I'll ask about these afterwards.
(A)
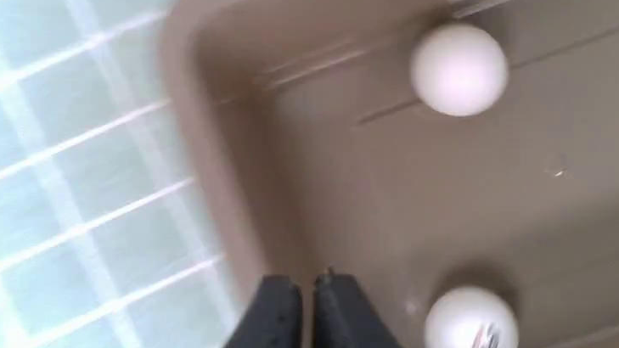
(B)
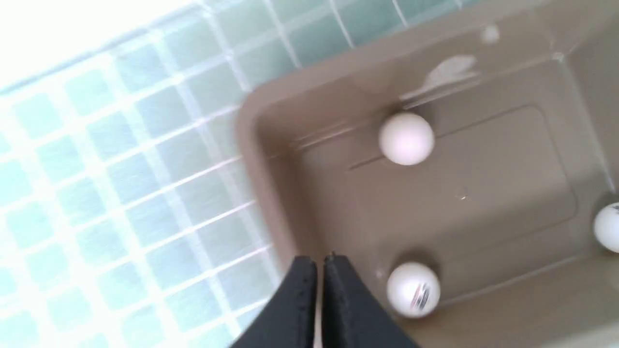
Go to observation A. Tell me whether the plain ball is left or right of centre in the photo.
Right
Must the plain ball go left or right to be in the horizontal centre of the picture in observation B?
Left
